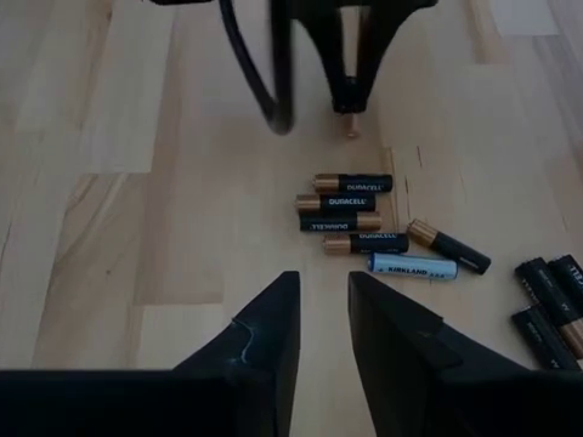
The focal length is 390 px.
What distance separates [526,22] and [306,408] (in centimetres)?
29.6

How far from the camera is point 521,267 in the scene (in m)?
0.200

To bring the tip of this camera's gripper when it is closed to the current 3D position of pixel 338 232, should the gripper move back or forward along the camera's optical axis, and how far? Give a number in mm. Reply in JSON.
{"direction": "forward", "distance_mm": 105}

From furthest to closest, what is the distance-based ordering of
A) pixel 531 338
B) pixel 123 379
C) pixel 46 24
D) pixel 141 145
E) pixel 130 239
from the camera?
1. pixel 46 24
2. pixel 141 145
3. pixel 130 239
4. pixel 531 338
5. pixel 123 379

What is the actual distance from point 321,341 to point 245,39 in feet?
0.686

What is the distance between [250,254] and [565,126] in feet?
0.680

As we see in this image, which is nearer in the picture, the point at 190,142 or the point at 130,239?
the point at 130,239

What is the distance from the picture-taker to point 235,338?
68mm

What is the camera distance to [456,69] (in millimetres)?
265

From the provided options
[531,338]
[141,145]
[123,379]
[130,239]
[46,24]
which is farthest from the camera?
[46,24]

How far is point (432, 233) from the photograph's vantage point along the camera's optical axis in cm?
20.7

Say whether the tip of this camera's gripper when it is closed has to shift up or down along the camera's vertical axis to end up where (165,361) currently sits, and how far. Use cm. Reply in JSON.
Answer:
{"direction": "down", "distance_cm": 4.9}

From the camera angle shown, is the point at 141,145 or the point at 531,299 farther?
the point at 141,145

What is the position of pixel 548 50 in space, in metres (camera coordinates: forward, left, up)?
(0.273, -0.175, 0.115)

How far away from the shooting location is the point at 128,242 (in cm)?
21.3

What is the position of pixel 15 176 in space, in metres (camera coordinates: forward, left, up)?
(0.230, 0.164, 0.025)

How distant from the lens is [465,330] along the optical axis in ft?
0.638

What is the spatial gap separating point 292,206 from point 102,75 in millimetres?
161

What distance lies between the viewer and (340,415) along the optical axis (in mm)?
178

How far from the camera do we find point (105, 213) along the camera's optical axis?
0.722 feet

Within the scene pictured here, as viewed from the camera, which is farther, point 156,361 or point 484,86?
point 484,86

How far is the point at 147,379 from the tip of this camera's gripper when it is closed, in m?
0.077

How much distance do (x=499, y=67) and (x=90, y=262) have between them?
0.924ft

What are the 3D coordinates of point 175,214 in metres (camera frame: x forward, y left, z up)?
(0.220, 0.065, 0.002)

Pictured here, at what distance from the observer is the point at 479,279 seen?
205 millimetres

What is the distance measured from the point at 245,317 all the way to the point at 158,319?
13.6 cm

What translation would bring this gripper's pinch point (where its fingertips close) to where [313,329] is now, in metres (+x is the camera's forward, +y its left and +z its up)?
(0.085, -0.003, -0.035)
